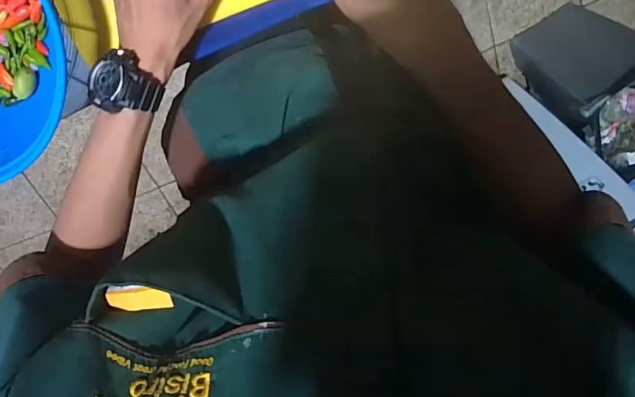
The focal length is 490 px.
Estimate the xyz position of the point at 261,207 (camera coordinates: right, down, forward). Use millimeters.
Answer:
(-33, 5, 285)

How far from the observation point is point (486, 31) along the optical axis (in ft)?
4.607

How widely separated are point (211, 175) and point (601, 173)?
1.034m

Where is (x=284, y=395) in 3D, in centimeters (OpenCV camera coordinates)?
(-1.2, 8.7, 20.1)

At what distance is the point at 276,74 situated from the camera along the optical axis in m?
0.420

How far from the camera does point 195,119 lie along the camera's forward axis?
1.463 feet

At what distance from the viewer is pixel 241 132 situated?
40.6 cm

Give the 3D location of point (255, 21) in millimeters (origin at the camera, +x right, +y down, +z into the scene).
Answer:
(-60, -171, 448)

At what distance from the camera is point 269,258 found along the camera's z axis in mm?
254

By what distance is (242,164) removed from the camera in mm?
403

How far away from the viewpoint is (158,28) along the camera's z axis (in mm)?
365

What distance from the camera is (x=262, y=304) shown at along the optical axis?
0.766 ft

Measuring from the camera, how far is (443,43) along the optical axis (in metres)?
0.290
